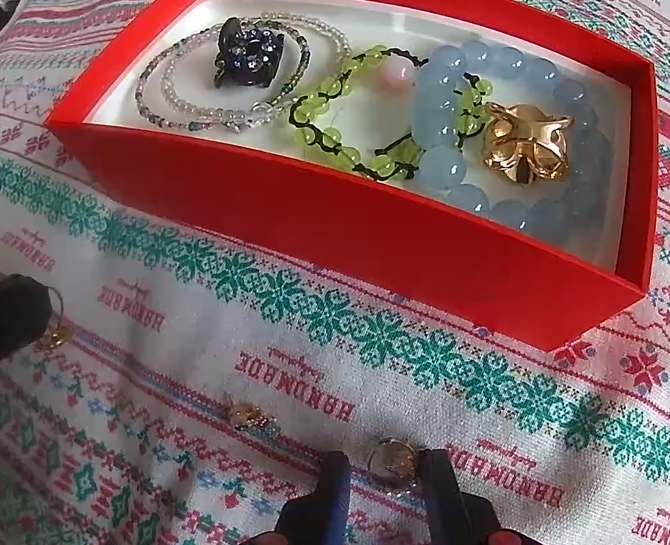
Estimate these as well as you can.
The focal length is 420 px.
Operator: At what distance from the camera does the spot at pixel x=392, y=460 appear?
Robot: ~11 cm
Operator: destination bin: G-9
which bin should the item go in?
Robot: it should go in bin G-9.
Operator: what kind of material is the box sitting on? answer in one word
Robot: fabric
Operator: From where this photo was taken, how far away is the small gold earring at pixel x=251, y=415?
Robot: ~12 cm
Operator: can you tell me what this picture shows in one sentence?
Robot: a red box holding beaded bracelets and other accessories sits on a patterned cloth, with a few small gold jewelry pieces and black gripper fingers in front of it.
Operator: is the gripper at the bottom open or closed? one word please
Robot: open
